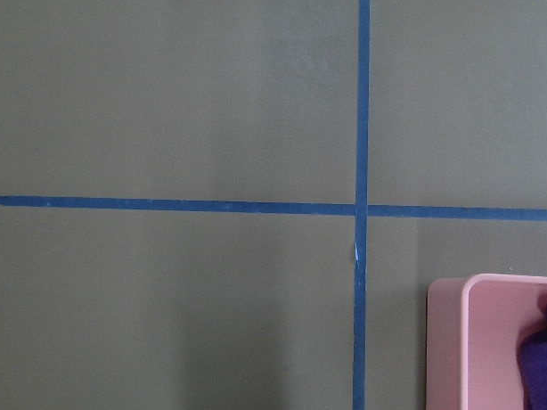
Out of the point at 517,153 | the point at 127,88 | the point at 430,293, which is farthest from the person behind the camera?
the point at 127,88

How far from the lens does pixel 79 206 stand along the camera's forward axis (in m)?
0.385

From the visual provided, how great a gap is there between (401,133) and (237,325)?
8.92 inches

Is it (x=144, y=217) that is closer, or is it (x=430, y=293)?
(x=430, y=293)

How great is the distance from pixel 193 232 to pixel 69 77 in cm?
19.6

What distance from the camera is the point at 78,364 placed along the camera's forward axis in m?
0.368

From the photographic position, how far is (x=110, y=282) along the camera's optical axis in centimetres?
37.5

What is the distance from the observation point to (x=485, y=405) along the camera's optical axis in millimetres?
341

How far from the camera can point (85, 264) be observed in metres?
0.378

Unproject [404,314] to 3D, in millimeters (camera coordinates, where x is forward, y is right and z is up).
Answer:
(355, 113, -94)

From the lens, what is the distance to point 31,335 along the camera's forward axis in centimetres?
37.4

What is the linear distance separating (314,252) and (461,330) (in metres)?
0.141

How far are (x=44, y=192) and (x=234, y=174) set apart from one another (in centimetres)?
18.1

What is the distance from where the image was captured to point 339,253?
0.365 metres

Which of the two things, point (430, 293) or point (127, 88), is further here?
point (127, 88)

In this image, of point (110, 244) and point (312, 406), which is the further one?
point (110, 244)

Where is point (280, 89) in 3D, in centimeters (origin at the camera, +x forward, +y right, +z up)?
(38.5, 0.6, 10.8)

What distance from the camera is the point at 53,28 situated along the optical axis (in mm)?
407

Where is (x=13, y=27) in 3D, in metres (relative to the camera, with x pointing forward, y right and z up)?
(0.410, -0.259, 0.178)

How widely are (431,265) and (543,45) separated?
0.744 feet

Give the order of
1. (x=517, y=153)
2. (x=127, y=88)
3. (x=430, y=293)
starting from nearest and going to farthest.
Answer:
(x=430, y=293), (x=517, y=153), (x=127, y=88)

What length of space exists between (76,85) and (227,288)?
0.244 m

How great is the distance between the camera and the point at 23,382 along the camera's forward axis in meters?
0.369
